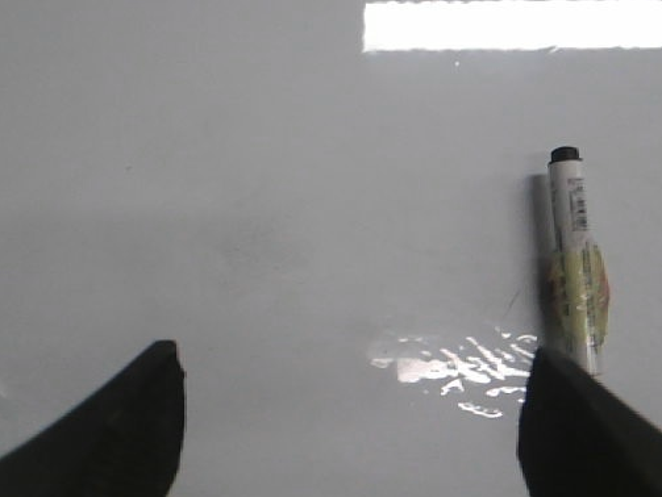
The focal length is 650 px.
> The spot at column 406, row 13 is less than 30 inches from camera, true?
yep
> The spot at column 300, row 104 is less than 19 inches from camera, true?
yep
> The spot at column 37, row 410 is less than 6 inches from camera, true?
nope
